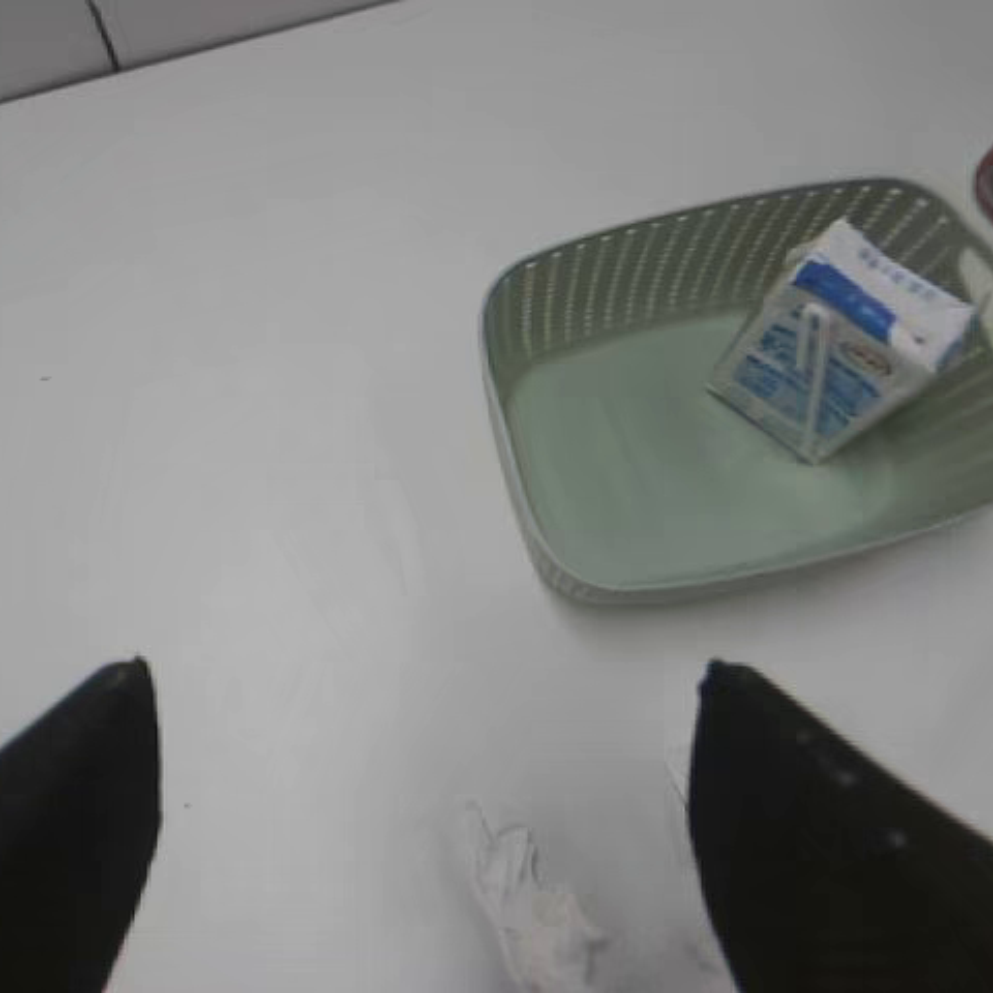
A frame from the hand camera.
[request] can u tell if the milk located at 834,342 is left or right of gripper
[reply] Right
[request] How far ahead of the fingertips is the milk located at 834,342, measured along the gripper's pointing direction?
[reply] Around 30.4 cm
